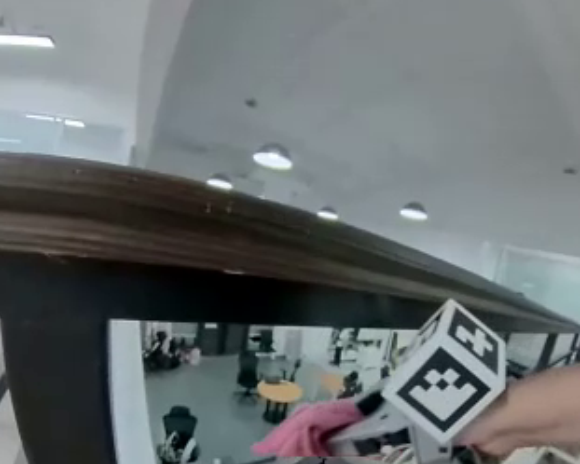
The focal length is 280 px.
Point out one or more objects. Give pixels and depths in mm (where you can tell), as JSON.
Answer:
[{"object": "cloth", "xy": [310, 433], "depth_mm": 248}, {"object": "handrail", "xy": [86, 209]}]

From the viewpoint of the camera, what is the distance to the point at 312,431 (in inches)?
9.79

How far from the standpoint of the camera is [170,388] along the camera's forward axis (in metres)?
6.134

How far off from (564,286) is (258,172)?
7.763m

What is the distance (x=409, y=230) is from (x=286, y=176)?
3571 millimetres

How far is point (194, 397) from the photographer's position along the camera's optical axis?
233.34 inches

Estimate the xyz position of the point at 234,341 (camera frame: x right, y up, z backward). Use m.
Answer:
(-1.890, -3.479, -8.650)

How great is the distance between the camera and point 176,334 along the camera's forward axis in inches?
308.38

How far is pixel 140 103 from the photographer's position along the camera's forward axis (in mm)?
2772

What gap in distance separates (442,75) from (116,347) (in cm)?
454.7

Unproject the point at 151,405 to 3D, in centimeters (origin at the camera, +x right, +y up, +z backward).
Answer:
(-325.6, -367.1, -526.8)

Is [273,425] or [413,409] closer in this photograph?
[413,409]

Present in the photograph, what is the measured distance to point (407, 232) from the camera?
294.40 inches

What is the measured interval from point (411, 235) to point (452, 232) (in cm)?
110.5

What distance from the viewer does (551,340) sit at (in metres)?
0.898

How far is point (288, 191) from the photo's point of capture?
24.984 feet
